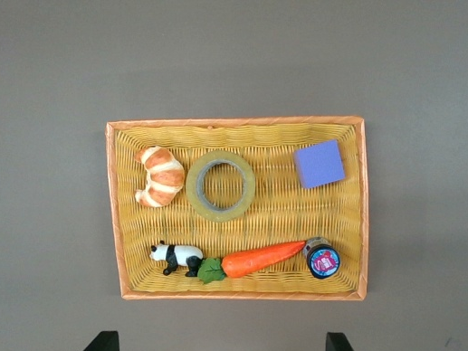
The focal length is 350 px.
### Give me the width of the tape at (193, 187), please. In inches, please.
It measures about 4.3in.

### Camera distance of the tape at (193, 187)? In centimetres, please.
The depth is 55.2cm.

